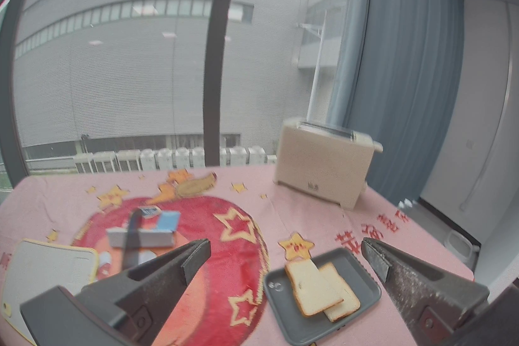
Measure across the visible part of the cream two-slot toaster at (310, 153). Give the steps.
Real size ≈ 20.9 cm
Endpoints: (279, 142), (366, 175)
Size in the image = √((366 - 279)² + (175 - 142)²) = 93 px
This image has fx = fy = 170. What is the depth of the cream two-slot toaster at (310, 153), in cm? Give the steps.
Depth = focal length × real size / size in the image = 170 × 20.9 / 93 = 38.2 cm
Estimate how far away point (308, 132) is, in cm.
35.5
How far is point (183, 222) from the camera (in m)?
0.239
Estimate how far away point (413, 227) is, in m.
0.293
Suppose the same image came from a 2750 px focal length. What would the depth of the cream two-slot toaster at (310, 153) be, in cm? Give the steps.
Depth = focal length × real size / size in the image = 2750 × 20.9 / 93 = 618.0 cm
